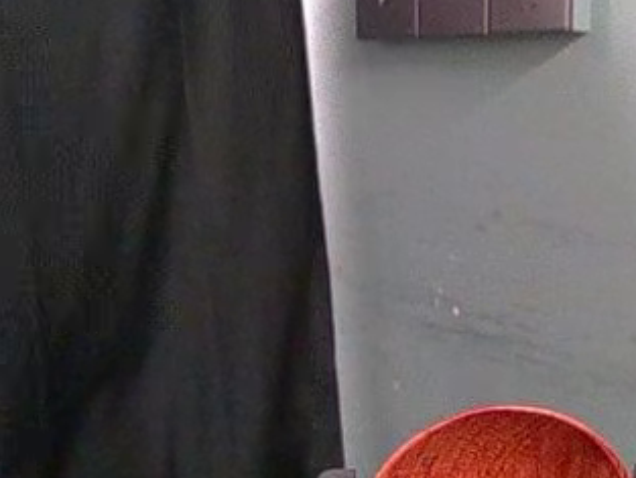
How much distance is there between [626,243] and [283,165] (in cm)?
38.4

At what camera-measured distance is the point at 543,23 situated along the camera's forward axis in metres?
0.690

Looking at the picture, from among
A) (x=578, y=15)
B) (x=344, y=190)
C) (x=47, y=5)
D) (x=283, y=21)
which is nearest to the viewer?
(x=578, y=15)

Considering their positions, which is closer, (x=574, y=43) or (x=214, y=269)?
(x=574, y=43)

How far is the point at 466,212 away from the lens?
2.732ft

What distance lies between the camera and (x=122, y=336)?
904mm

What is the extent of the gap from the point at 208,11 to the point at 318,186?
22.2 cm

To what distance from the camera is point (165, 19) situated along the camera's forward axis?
0.861 metres

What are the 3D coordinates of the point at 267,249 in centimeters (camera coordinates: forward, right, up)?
(92.3, -5.4, -1.1)

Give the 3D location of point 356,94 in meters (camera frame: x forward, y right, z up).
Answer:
(0.922, 0.046, 0.167)

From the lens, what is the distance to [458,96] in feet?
2.679

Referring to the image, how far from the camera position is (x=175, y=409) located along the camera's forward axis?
94.6 cm

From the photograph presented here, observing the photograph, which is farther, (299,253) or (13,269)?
(299,253)

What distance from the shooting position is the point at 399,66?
86.7 centimetres

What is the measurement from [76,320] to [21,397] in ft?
0.291

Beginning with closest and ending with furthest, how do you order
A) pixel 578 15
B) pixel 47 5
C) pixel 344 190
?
pixel 578 15
pixel 47 5
pixel 344 190

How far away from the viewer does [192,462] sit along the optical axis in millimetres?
960

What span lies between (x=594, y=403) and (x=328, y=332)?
30.0cm

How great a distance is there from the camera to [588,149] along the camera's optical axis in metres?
0.718

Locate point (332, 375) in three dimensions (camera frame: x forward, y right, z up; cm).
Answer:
(90.5, 1.8, -15.1)

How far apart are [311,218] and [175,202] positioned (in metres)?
0.149

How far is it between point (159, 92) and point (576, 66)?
1.426ft

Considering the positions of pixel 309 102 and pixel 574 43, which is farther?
pixel 309 102
